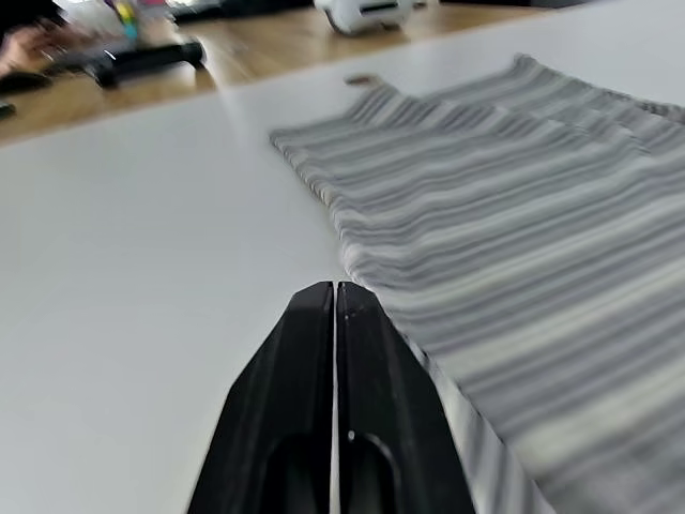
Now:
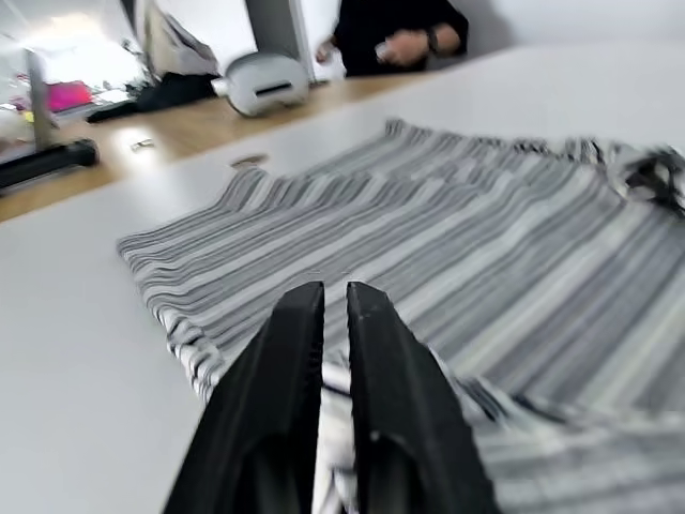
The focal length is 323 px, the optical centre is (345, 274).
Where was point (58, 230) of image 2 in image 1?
[200, 119]
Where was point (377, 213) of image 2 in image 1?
[497, 141]
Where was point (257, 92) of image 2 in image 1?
[362, 10]
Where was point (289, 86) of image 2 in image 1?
[395, 6]
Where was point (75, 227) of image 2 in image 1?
[216, 118]
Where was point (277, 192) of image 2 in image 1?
[406, 110]
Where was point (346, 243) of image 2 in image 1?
[470, 161]
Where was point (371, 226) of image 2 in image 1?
[493, 151]
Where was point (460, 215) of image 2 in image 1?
[578, 152]
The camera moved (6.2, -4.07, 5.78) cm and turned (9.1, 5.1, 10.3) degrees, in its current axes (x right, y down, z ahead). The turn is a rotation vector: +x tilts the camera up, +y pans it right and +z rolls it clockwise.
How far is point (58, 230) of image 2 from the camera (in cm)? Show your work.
In image 1: (200, 119)
Lens distortion: small
Without the rotation = (200, 119) rotated by (-9.1, -5.1, -10.3) degrees = (152, 202)
Disparity in x = 152 - 58 = 94 px
Pixels from centre = 152 - 345 = -193 px
Depth = (focal length * move right - pixels from centre * move ahead) / disparity = (323 * 6.2 - (-193) * 5.78) / 94 = (2002.6 - (-1115.54)) / 94 = 3118.14 / 94 = 33.2 cm
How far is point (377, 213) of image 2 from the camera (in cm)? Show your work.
In image 1: (497, 141)
Lens distortion: small
Without the rotation = (497, 141) rotated by (-9.1, -5.1, -10.3) degrees = (437, 181)
Disparity in x = 437 - 377 = 60 px
Pixels from centre = 437 - 345 = 92 px
Depth = (focal length * move right - pixels from centre * move ahead) / disparity = (323 * 6.2 - 92 * 5.78) / 60 = (2002.6 - 531.76) / 60 = 1470.84 / 60 = 24.5 cm
